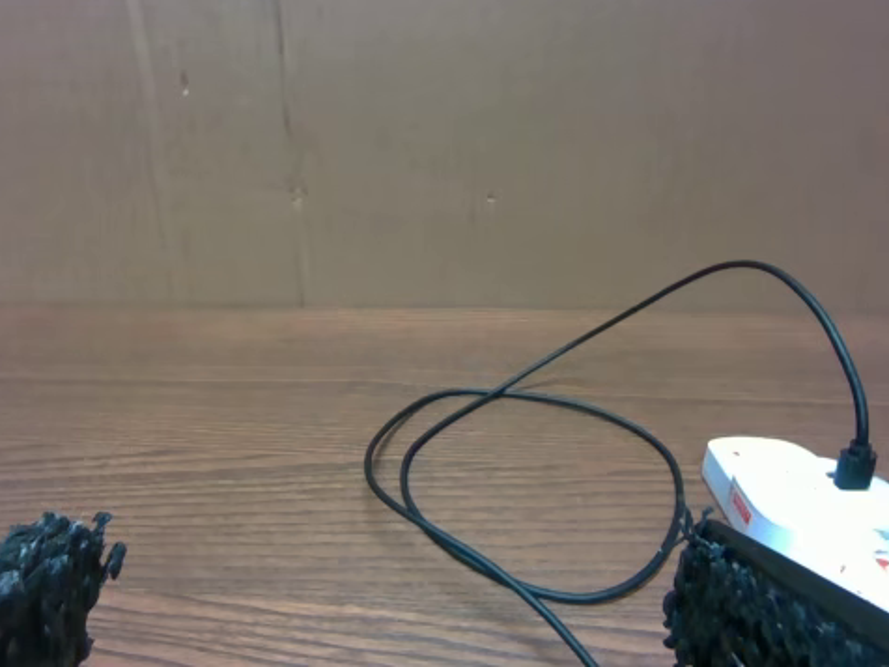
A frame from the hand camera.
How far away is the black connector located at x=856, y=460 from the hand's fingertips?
I estimate 31 cm.
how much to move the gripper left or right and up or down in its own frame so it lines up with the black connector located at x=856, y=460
Shift 23 cm to the right and 11 cm down.
